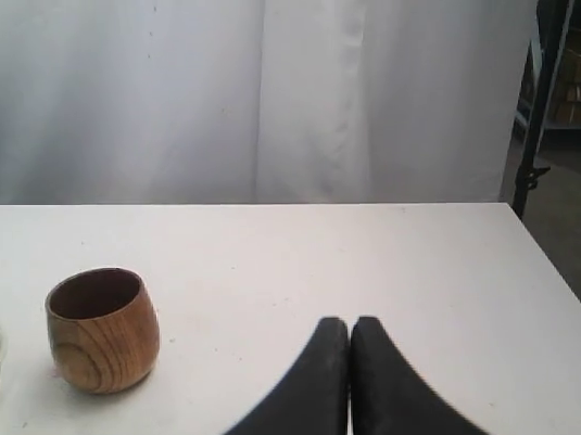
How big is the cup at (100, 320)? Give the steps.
Physical span ≈ 9.7 cm
Endpoints: (91, 271), (115, 392)
Span in the image = √((115 − 91)² + (392 − 271)²) = 123 px
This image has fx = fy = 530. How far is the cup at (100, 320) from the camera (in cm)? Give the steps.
Depth = focal length × physical span ÷ span in the image = 530 × 9.7 ÷ 123 = 41.8 cm
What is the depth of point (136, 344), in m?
0.407
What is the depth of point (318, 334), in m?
0.106
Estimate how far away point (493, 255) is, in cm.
65.7
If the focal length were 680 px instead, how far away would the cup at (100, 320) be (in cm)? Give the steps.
Depth = focal length × physical span ÷ span in the image = 680 × 9.7 ÷ 123 = 53.6 cm
